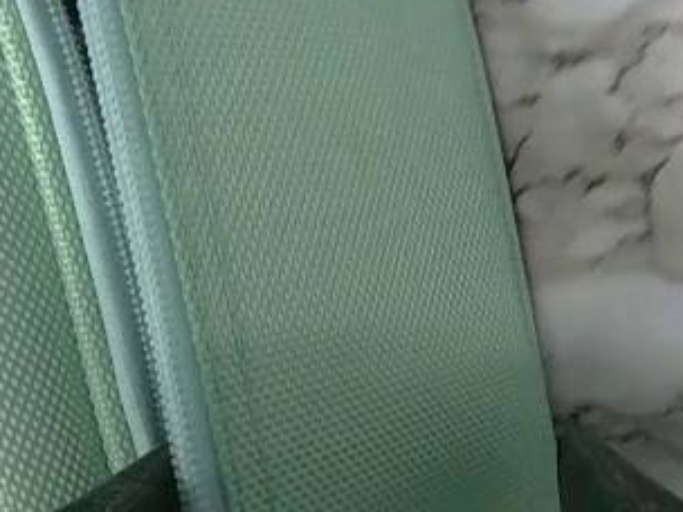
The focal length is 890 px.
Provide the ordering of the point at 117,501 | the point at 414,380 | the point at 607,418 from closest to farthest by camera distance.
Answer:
the point at 117,501 < the point at 414,380 < the point at 607,418

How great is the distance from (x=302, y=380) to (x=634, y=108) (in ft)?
0.257

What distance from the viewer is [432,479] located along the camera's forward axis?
0.143 m

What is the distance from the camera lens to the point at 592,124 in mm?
164

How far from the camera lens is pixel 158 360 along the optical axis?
0.123 metres

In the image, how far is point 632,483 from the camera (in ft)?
0.367

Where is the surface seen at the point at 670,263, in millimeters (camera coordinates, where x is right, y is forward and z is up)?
(59, 154, -1)

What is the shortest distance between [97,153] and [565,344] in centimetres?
9.5

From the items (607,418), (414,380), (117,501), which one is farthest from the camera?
(607,418)

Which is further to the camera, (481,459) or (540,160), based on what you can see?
(540,160)

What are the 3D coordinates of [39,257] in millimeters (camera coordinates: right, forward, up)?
(-43, 131, 0)

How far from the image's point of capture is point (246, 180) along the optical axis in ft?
0.434

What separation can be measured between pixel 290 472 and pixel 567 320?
0.071 meters

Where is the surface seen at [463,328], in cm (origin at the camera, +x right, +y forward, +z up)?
(2.2, 15.4, -1.3)

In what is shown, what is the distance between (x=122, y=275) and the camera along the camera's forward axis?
12.7 cm

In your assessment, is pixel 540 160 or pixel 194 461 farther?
pixel 540 160

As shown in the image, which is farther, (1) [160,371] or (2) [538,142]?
(2) [538,142]

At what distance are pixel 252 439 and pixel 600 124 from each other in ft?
0.287

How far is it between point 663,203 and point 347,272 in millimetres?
60

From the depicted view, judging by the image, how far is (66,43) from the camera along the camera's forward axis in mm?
131

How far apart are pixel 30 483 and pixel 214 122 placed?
2.30 inches

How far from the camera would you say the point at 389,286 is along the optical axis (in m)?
0.144

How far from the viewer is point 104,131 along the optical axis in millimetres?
130
